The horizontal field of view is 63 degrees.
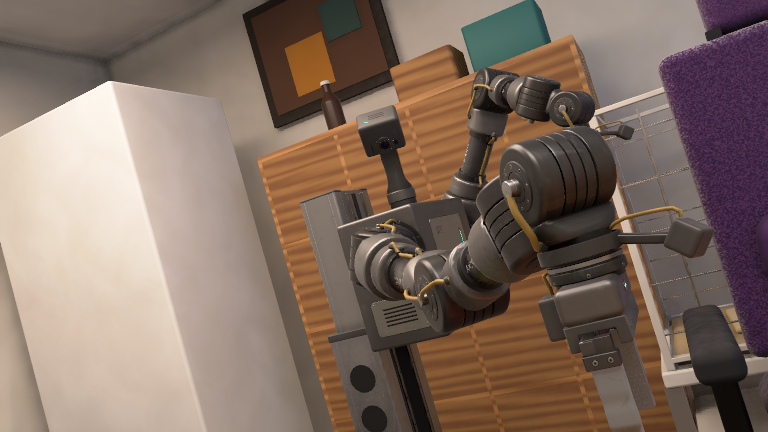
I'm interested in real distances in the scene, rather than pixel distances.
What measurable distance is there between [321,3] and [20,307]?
6.574 ft

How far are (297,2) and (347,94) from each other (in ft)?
1.838

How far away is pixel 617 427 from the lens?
0.451m

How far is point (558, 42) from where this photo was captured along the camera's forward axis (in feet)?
7.373

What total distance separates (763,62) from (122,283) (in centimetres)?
226.7

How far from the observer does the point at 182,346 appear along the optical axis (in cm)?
241.5

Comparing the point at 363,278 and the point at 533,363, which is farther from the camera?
the point at 533,363

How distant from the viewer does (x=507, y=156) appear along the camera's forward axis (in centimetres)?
52.1

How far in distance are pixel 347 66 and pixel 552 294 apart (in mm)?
2791

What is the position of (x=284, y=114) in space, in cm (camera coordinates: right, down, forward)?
(-53.0, -54.1, 335.4)

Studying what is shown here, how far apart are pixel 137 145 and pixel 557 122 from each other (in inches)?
71.97

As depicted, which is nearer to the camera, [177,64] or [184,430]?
[184,430]

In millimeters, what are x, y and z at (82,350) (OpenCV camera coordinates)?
(-1254, 559, 2617)

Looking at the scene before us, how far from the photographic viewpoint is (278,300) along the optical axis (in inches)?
137.45

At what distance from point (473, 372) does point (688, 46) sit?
5.295 feet

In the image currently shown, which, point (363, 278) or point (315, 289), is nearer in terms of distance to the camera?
point (363, 278)

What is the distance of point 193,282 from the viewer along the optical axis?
2.563 meters

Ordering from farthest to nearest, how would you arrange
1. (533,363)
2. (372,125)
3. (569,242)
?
1. (533,363)
2. (372,125)
3. (569,242)

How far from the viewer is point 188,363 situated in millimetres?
2414

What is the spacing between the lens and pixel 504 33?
244.8 centimetres

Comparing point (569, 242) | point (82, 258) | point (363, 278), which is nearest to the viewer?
point (569, 242)

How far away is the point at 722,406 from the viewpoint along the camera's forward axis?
1241mm

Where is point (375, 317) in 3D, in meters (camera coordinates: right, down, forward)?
(-0.017, 0.205, 1.271)
